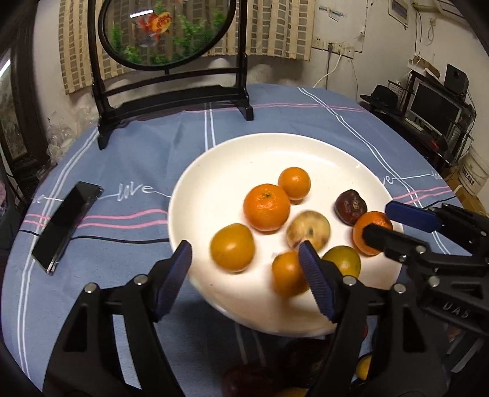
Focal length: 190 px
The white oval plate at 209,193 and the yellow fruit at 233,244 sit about 8.9 cm from each other.
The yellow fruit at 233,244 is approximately 3.5 cm in width.
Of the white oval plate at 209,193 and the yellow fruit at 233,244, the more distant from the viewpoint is the white oval plate.
